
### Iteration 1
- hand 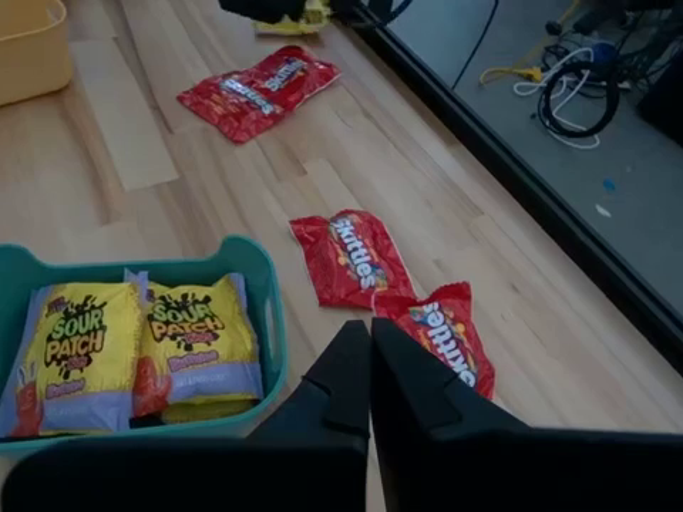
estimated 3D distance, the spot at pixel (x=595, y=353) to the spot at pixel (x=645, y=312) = 0.051 m

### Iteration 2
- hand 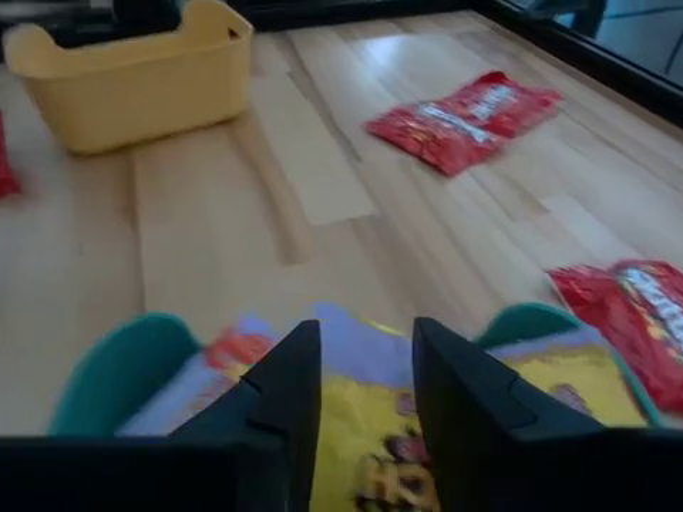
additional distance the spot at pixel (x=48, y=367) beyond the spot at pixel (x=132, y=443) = 0.153 m
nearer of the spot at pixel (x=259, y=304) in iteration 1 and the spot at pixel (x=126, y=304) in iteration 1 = the spot at pixel (x=126, y=304) in iteration 1
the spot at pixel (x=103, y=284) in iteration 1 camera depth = 0.238 m
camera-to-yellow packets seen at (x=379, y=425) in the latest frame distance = 0.118 m
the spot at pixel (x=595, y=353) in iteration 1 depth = 0.325 m
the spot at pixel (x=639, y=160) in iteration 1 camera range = 1.949 m
